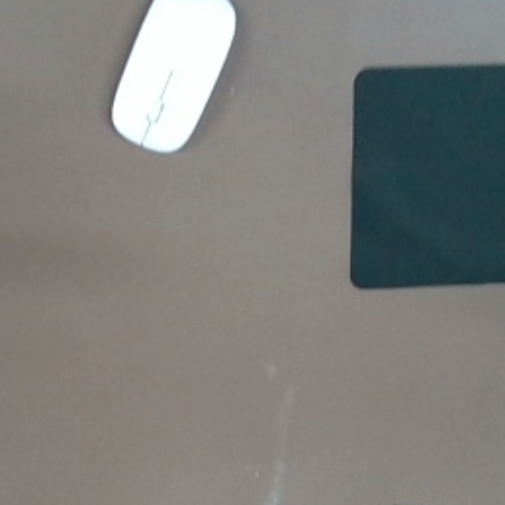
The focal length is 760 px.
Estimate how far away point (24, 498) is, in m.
0.606
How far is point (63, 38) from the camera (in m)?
0.505
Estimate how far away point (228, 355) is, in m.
0.578
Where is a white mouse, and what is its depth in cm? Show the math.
Pixel: (175, 92)
Edges: (132, 48), (215, 83)
Apparent size = √((215 − 132)² + (83 − 48)²) = 90 px
Actual size ≈ 5.9 cm
Depth = focal length × actual size ÷ apparent size = 760 × 5.9 ÷ 90 = 49.8 cm
